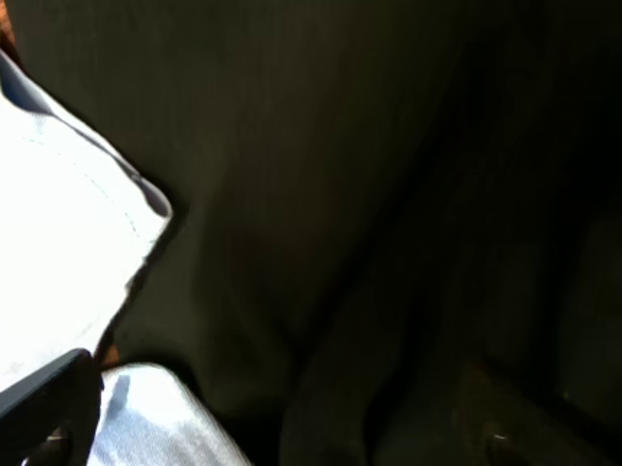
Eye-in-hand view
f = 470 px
What left-right shift would put the TCP in line with the black garment @ <424, 120>?
Answer: 1.4 in to the right
Along the approach vector, what's the offset from the TCP to the black garment @ <424, 120>?
Answer: 1.5 in
vertical offset of the black garment @ <424, 120> from the tool axis in the gripper's frame?
Answer: 1.7 in up
